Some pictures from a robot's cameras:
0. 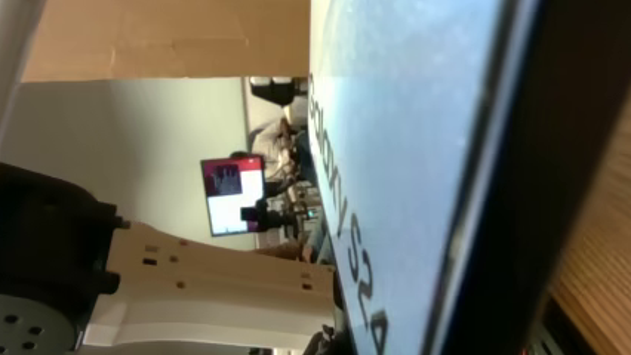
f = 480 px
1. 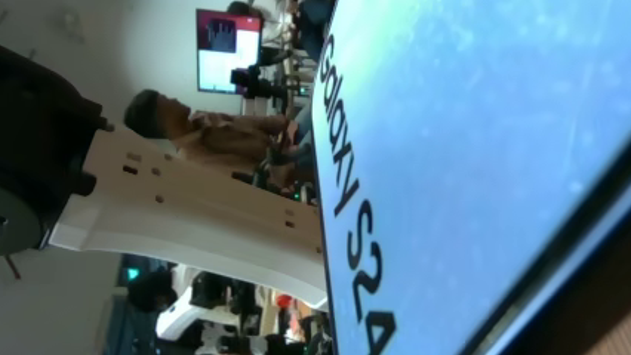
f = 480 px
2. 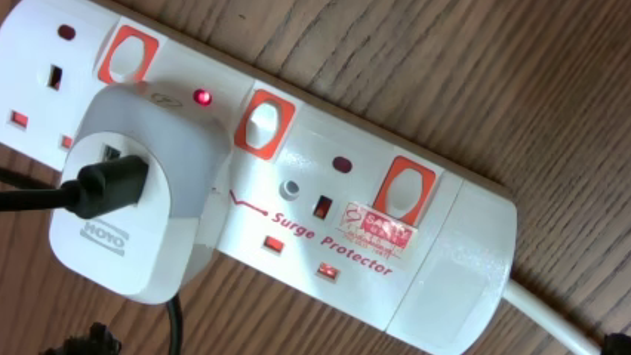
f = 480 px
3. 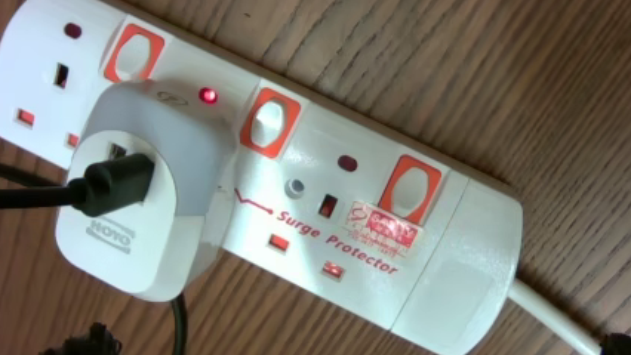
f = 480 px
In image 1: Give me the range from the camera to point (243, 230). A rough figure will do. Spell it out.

Thirty centimetres.

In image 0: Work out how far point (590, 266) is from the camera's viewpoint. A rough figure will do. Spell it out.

Thirty-four centimetres.

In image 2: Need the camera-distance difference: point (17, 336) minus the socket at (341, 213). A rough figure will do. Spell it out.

Nine centimetres.

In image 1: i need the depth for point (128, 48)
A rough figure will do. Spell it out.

Three hundred seventy-seven centimetres.

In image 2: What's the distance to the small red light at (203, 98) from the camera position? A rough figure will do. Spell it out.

Eighteen centimetres.

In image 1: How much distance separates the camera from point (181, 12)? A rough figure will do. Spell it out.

Three hundred seventy centimetres.

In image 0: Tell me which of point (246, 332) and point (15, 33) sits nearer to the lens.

Point (15, 33).

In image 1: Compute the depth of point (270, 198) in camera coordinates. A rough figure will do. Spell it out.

Thirty-three centimetres.

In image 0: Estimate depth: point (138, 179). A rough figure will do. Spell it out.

Four hundred centimetres.

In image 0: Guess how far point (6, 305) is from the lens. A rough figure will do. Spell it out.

Twenty-five centimetres.

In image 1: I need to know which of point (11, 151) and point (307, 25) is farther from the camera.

Point (307, 25).

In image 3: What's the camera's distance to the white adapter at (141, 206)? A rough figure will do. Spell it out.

Fifteen centimetres.

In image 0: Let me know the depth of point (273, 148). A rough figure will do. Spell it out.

Four hundred thirteen centimetres.

